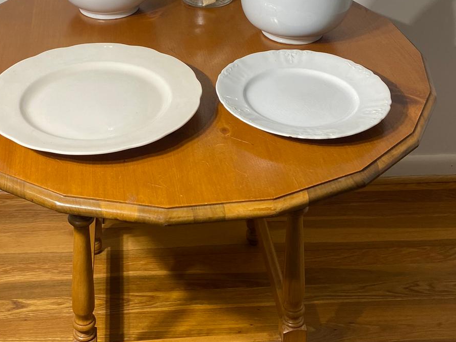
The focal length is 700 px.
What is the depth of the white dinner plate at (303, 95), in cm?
105.9
